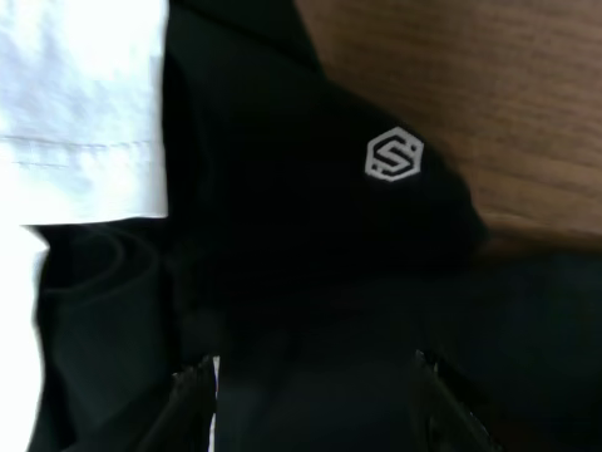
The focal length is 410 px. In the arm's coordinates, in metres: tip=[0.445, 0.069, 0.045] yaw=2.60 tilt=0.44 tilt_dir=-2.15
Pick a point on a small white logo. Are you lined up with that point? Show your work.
Small white logo: pixel (394, 148)
Spot straight below the gripper: (307, 322)
Gap right in the picture ≈ 0.028 m
Gap up in the picture ≈ 0.059 m
Picture right, in the arm's axes = (cos(yaw), sin(yaw)) = (cos(2.60), sin(2.60)) = (-0.857, 0.516)
Picture up, in the arm's axes = (-sin(yaw), cos(yaw)) = (-0.516, -0.857)
Move = gap right × picture right + gap up × picture up = 0.028 × (-0.857, 0.516) + 0.059 × (-0.516, -0.857) = (-0.054, -0.036) m
Goal = tip + move = (0.445, 0.069) + (-0.054, -0.036) = (0.391, 0.033) m
Length of the move = √((-0.054)² + (-0.036)²) = 0.065 m
Lined up (within 0.02 m)? 0.065 ≥ 0.02, so no
